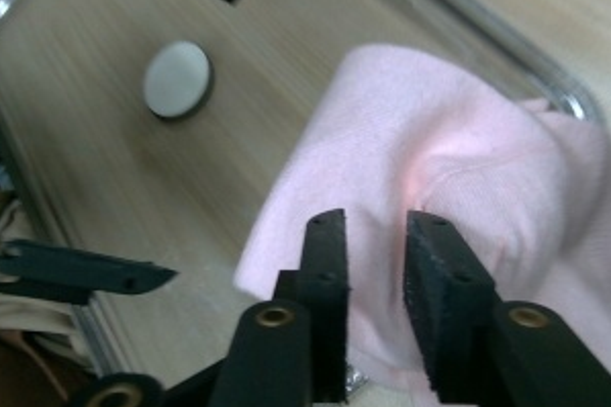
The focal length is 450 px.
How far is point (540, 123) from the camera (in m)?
0.098
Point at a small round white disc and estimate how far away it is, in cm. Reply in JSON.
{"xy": [178, 70], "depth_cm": 19.8}
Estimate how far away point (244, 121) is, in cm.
18.6
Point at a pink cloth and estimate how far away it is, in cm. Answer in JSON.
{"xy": [419, 144], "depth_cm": 9.9}
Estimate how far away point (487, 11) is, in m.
0.156
